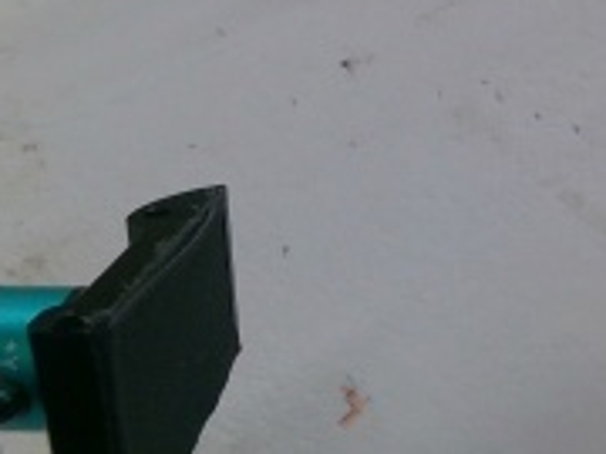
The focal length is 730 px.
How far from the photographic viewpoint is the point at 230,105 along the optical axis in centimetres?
27.4

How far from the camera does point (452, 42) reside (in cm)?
28.5

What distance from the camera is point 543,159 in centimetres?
23.3

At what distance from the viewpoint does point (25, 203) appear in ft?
0.830

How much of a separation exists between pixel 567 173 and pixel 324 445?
0.384 feet

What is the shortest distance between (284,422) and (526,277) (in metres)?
0.078

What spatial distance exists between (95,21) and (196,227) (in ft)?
0.851

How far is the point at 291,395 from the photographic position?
189 millimetres

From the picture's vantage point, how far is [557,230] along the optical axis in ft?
0.694

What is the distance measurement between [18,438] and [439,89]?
0.567 feet

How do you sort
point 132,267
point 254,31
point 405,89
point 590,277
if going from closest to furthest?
point 132,267, point 590,277, point 405,89, point 254,31

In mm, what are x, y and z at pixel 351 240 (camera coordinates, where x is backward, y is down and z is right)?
(-221, 4, 16)

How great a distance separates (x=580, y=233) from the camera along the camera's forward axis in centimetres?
21.0

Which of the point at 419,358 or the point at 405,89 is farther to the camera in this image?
the point at 405,89

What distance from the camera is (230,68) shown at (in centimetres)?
29.0

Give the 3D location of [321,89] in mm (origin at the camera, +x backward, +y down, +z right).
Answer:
(-274, -52, 8)

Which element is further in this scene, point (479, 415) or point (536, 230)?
point (536, 230)

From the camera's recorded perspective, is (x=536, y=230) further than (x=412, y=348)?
Yes

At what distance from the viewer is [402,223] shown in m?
0.223

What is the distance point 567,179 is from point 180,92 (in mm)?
147

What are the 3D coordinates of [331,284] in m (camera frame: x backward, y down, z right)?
(-0.211, 0.016, 0.009)

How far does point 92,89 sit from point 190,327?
223 millimetres

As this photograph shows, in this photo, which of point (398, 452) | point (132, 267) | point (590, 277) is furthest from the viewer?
point (590, 277)
